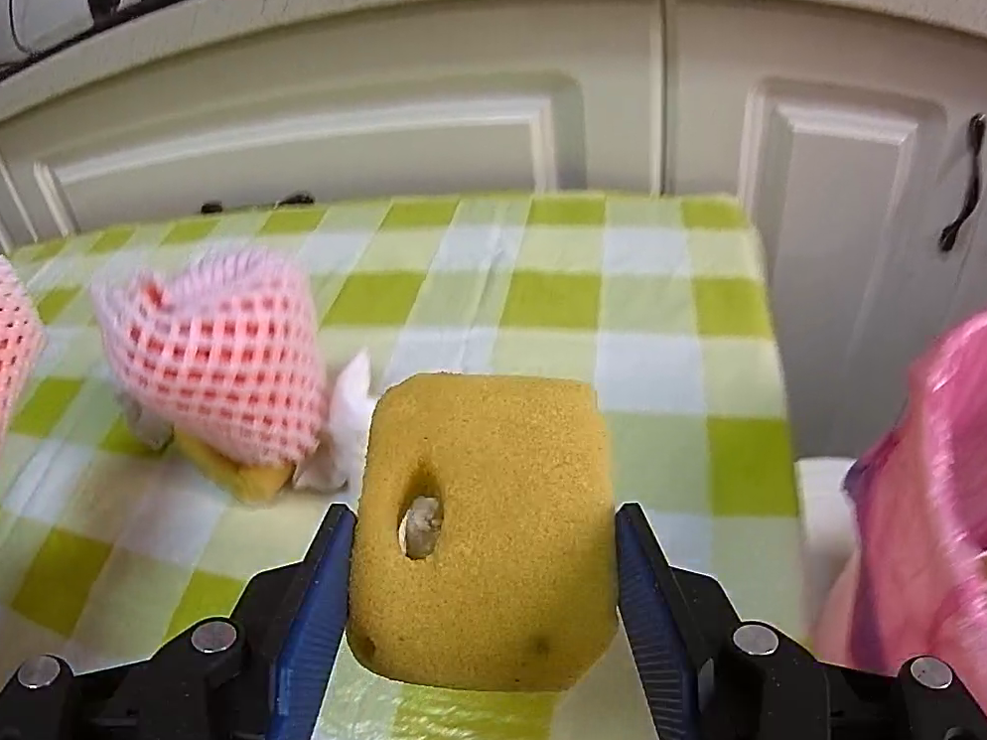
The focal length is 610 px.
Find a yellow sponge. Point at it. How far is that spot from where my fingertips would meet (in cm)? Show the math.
Where the fingertips would meet: pixel (488, 540), depth ≈ 12.9 cm
Yellow sponge: pixel (480, 520), depth ≈ 11.4 cm
Ahead = object depth − fingertip depth = 11.4 − 12.9 = -1.5 cm
Right of the fingertips ≈ -0.2 cm
Down from the fingertips ≈ -0.8 cm
Straight-line distance = √(ahead² + right² + down²) = √((-1.5)² + (-0.2)² + (-0.8)²) = 1.7 cm
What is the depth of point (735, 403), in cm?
28.3
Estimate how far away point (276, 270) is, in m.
0.228
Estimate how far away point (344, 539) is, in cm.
11.0
